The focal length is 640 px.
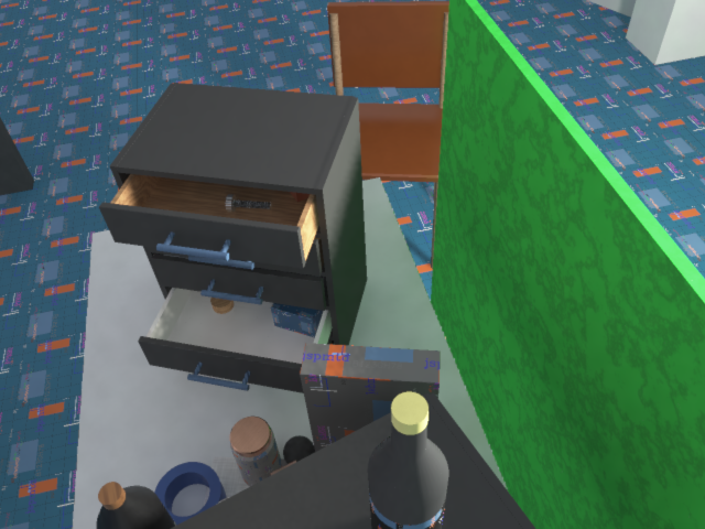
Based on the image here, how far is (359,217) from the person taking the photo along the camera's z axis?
1244mm

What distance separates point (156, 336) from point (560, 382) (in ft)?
2.462

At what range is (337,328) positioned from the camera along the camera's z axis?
1.180 meters

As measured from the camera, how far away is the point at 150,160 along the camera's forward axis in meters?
1.001

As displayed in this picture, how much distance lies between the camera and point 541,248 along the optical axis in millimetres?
1167

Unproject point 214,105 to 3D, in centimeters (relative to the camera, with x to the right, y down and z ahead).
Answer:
(-23.8, -27.3, 109.6)

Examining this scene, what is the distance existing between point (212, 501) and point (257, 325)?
1.076 feet

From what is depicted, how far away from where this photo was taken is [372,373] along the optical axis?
3.011 feet

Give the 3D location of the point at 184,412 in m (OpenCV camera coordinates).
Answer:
(-0.323, 0.285, 1.226)

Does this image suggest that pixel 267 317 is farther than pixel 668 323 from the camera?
Yes

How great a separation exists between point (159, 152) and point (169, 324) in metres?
0.356

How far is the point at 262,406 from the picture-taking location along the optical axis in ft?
4.029

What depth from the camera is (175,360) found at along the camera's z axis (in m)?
1.143

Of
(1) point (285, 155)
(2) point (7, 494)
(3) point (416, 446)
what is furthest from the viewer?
(2) point (7, 494)

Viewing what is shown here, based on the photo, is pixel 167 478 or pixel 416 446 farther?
pixel 167 478

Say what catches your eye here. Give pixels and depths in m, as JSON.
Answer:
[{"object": "jar", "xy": [255, 449], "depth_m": 1.021}, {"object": "ball", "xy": [297, 449], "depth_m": 1.105}, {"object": "bolt", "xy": [246, 204], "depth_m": 1.025}, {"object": "bottle", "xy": [408, 472], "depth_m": 0.564}]

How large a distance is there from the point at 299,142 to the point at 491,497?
1.913 feet

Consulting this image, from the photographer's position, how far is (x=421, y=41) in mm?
2198
